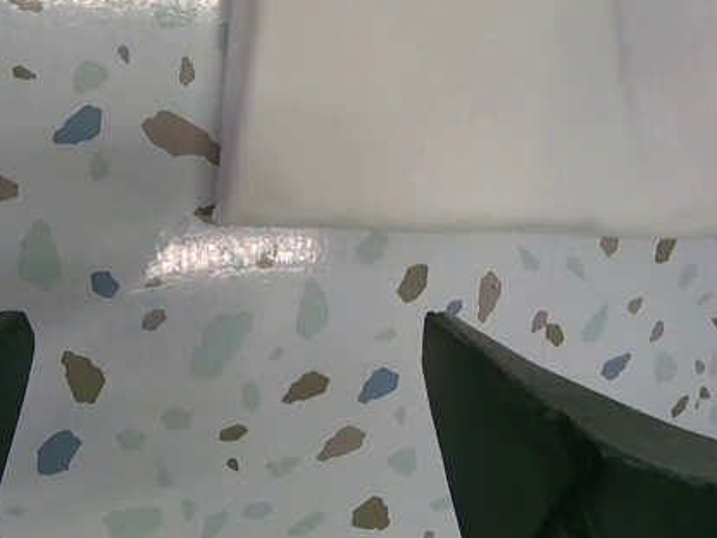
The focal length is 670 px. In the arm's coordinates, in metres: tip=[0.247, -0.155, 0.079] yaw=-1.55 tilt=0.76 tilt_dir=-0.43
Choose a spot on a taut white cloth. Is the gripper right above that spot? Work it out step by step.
Taut white cloth: pixel (509, 0)
Where the gripper would land: (146, 255)
Offset right in the image ~ 0.140 m
Offset up in the image ~ 0.086 m
Image right, in the arm's axes = (cos(yaw), sin(yaw)) = (cos(-1.55), sin(-1.55)) = (0.021, -1.000)
Image up, in the arm's axes = (-sin(yaw), cos(yaw)) = (1.000, 0.021)
Move = offset right * image right + offset up * image up = 0.140 * (0.021, -1.000) + 0.086 * (1.000, 0.021) = (0.089, -0.138) m
Target = tip + move = (0.247, -0.155) + (0.089, -0.138) = (0.336, -0.293) m
Length of the move = sqrt(0.089**2 + (-0.138)**2) = 0.164 m
Lined up (within 0.02 m)? 0.164 >= 0.02, so no
